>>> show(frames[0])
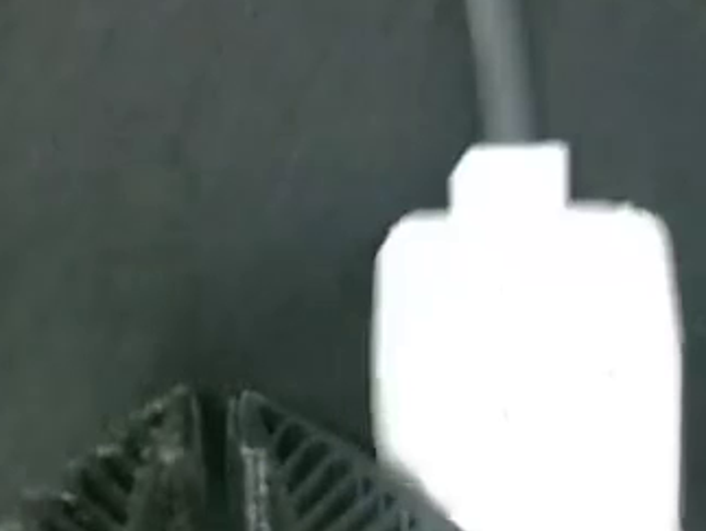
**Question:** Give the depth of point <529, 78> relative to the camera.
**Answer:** 11.8 cm

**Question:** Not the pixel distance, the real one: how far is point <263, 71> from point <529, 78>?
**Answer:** 3.1 cm

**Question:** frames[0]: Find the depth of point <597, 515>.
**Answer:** 10.6 cm

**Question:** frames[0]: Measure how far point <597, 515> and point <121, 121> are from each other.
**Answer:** 6.7 cm

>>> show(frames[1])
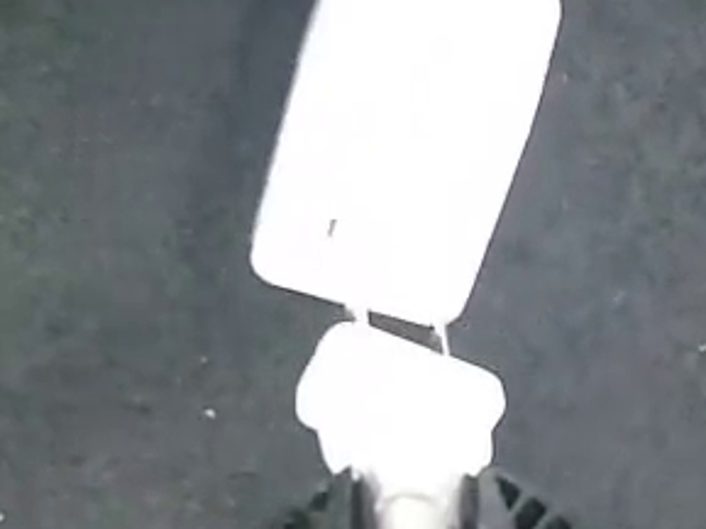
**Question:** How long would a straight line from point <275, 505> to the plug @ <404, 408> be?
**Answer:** 6.4 cm

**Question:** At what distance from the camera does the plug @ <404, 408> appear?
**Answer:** 13.8 cm

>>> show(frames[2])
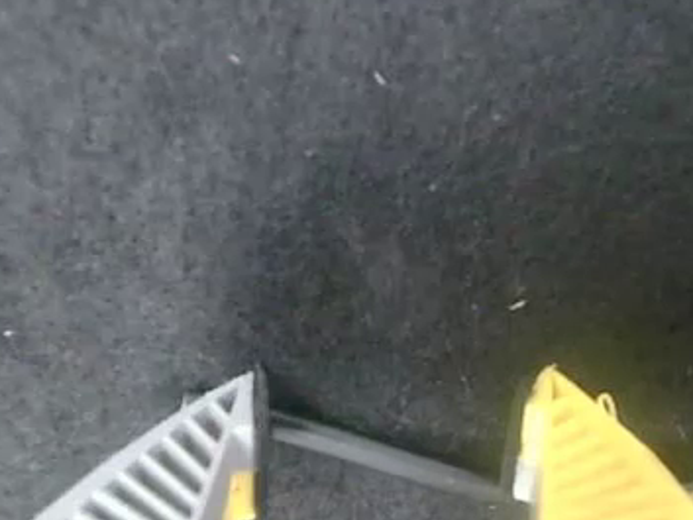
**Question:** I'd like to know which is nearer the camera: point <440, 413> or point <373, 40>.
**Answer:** point <373, 40>

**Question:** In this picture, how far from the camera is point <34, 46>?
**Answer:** 11.3 cm

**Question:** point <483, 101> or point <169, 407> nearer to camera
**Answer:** point <483, 101>

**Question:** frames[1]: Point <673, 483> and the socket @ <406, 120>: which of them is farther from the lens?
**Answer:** point <673, 483>

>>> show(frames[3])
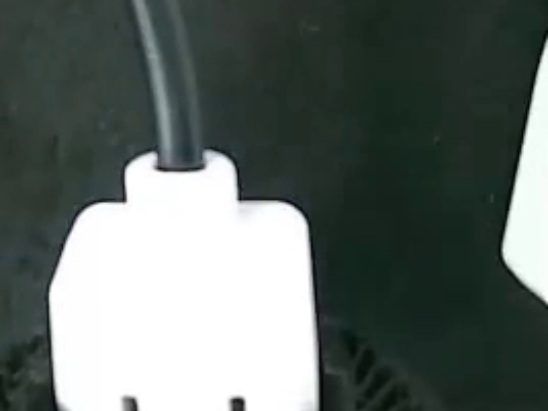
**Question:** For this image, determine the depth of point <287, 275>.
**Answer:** 11.1 cm

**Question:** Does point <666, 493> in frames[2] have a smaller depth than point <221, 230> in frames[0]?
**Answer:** yes

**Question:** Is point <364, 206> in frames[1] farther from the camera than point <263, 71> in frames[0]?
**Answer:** yes

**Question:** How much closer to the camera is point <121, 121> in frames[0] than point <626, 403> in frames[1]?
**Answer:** 7.4 cm

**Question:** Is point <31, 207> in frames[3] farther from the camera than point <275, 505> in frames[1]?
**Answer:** no

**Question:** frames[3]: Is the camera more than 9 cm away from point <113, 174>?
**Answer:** yes

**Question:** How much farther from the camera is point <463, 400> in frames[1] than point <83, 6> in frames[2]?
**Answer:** 2.8 cm

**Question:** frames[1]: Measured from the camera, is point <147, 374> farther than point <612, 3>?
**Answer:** yes

